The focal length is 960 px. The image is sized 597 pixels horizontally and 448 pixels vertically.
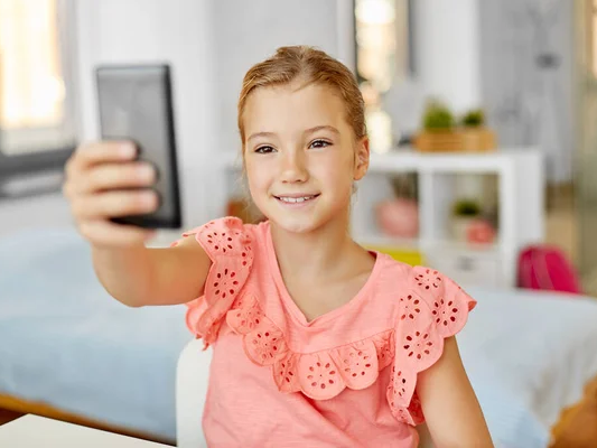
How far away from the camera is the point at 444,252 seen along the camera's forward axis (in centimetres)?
354

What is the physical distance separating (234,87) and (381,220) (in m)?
0.79

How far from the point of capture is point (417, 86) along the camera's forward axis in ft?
13.4

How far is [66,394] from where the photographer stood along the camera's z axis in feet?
7.34

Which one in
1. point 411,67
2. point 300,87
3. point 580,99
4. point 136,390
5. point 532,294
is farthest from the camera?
point 411,67

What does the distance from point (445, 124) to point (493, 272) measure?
23.1 inches

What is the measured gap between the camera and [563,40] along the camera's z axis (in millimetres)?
6486

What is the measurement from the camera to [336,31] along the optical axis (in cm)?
437

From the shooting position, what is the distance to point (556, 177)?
676 centimetres

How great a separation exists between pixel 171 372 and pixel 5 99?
4.95 feet

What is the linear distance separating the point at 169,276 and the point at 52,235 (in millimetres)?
1978

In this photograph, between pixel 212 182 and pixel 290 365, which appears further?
pixel 212 182

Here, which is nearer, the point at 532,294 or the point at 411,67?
the point at 532,294

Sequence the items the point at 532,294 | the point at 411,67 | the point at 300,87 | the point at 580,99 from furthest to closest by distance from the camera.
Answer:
the point at 411,67
the point at 580,99
the point at 532,294
the point at 300,87

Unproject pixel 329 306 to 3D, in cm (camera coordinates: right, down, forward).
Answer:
(4, 9, 108)

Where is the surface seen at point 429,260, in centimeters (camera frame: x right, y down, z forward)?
(48, 13, 354)

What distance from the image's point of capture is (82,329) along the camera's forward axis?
7.57 ft

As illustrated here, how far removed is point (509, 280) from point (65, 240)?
1549mm

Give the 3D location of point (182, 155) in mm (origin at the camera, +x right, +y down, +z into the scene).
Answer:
(-446, -264, 3663)

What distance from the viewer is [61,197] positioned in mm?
3410

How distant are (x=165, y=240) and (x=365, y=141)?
2173 millimetres

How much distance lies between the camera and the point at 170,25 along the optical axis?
11.7 ft
